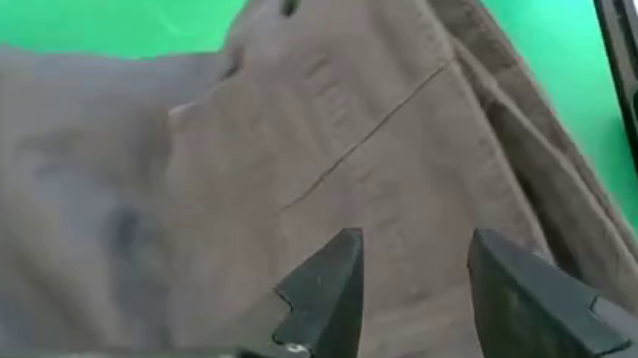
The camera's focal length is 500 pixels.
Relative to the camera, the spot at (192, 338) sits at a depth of 20.5 centimeters.
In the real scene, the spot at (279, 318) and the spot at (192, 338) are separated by 15.3 centimeters, point to point.
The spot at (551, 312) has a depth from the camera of 6.6 centimeters.
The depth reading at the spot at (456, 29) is 14.2 centimeters.
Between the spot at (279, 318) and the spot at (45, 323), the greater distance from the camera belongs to the spot at (45, 323).
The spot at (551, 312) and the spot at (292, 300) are 3.6 centimeters apart.
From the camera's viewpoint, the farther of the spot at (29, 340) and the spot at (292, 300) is the spot at (29, 340).
